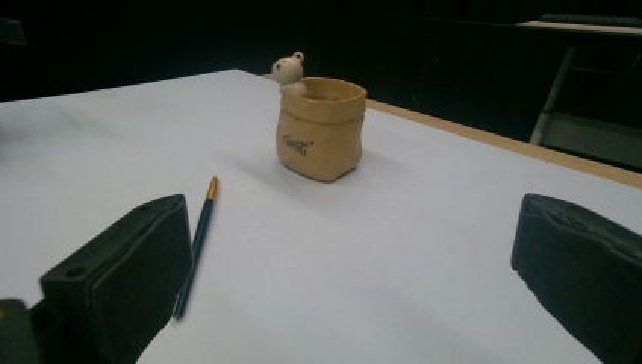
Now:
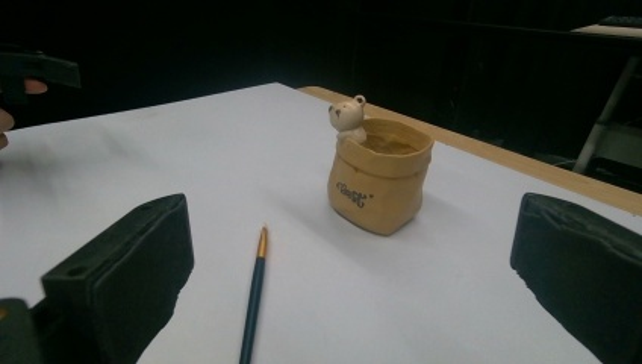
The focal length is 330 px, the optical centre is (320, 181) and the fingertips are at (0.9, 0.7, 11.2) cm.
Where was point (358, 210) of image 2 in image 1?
[301, 158]
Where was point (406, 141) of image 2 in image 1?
[345, 98]
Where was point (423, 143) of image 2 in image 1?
[357, 94]
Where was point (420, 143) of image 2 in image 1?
[356, 97]
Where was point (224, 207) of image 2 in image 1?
[179, 166]
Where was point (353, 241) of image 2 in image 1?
[298, 188]
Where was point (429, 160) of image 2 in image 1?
[363, 108]
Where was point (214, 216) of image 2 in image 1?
[168, 173]
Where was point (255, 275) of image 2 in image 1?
[203, 213]
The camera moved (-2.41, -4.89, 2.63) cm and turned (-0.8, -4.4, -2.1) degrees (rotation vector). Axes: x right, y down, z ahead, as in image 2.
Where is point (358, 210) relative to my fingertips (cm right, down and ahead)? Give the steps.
In image 1: (301, 158)
Lens distortion: small
With the camera's turn undone = (301, 158) rotated by (0.8, 4.4, 2.1) degrees = (327, 153)
Shift in y = 153 - 210 = -57 px
Pixels from centre = 153 - 181 = -28 px
Depth = (focal length × move down - pixels from centre × move ahead) / shift = (330 × (-4.89) - (-28) × 2.63) / (-57) = (-1613.7 - (-73.64)) / (-57) = -1540.06 / (-57) = 27.0 cm
Right of the camera = (x - centre x) × depth / focal length = (358 - 320) × 27.0 / 330 = 3.1 cm
Down from the camera = (y - centre y) × depth / focal length = (210 - 181) × 27.0 / 330 = 2.4 cm
Offset = (right, down, depth) - fingertips = (3.1, 2.4, 27.0) - (0.9, 0.7, 11.2) = (2.2, 1.7, 15.8) cm
Between the fingers? no
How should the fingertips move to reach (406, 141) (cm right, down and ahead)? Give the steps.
In image 1: (345, 98)
Lens distortion: small
With the camera's turn undone = (345, 98) rotated by (0.8, 4.4, 2.1) degrees = (374, 94)
Shift in y = 94 - 141 = -47 px
Pixels from centre = 94 - 181 = -87 px
Depth = (focal length × move down - pixels from centre × move ahead) / shift = (330 × (-4.89) - (-87) × 2.63) / (-47) = (-1613.7 - (-228.81)) / (-47) = -1384.89 / (-47) = 29.5 cm
Right of the camera = (x - centre x) × depth / focal length = (406 - 320) × 29.5 / 330 = 7.7 cm
Down from the camera = (y - centre y) × depth / focal length = (141 - 181) × 29.5 / 330 = -3.6 cm
Offset = (right, down, depth) - fingertips = (7.7, -3.6, 29.5) - (0.9, 0.7, 11.2) = (6.8, -4.3, 18.3) cm
Between the fingers? no
